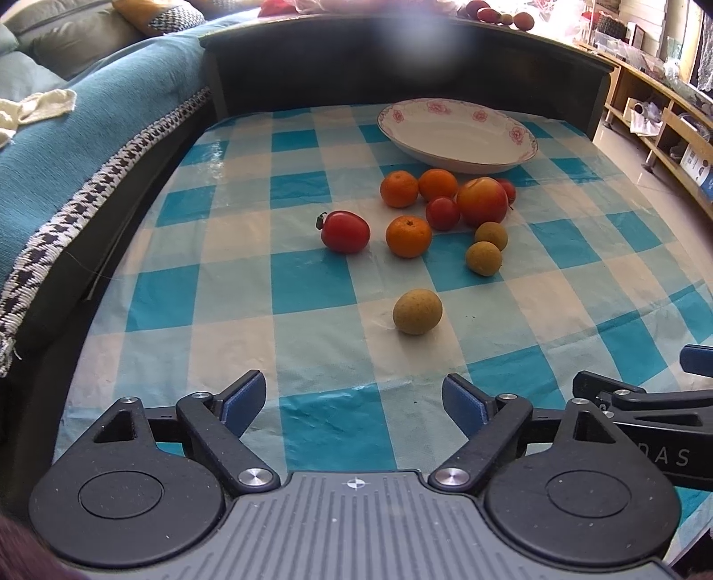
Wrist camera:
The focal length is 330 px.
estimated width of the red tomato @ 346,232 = 3.6 centimeters
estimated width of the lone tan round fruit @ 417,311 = 3.2 centimeters
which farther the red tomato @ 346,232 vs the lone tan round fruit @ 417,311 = The red tomato
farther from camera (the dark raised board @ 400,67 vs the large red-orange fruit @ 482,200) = The dark raised board
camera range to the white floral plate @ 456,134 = 35.4 centimeters
